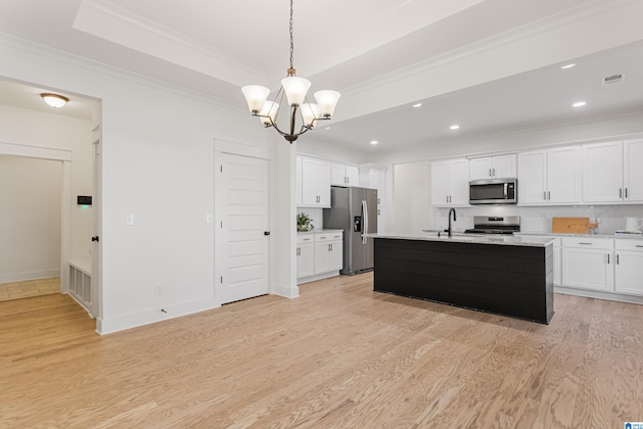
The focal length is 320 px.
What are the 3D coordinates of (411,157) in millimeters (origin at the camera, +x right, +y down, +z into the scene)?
(1948, -1227, 6977)

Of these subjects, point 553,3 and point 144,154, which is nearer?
point 553,3

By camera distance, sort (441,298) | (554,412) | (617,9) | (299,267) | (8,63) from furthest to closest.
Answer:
(299,267)
(441,298)
(8,63)
(617,9)
(554,412)

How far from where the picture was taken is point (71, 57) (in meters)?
3.13

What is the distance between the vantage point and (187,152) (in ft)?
13.0

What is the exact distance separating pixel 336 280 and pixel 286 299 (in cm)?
156

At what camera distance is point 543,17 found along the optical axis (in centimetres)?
252

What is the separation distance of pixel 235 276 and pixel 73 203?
2.98 meters

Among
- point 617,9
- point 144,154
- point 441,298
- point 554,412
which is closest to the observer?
point 554,412

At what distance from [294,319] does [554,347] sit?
99.5 inches

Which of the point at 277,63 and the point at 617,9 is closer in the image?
the point at 617,9

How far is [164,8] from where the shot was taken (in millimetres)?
2813

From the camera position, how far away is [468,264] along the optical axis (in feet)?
13.2

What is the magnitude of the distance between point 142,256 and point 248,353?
173cm

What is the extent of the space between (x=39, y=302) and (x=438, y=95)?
5.78 meters

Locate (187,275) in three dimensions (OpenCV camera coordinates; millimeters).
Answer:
(-1640, 746, 3970)

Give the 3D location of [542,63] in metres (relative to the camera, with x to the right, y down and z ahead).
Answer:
(1.79, -1.22, 2.61)

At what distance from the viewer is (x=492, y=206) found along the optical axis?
6.02 metres

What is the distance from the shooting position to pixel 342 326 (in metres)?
3.47

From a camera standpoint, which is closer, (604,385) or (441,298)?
(604,385)

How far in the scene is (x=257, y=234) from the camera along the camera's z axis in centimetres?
476

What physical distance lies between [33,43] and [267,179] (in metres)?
2.83

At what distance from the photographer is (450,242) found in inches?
164
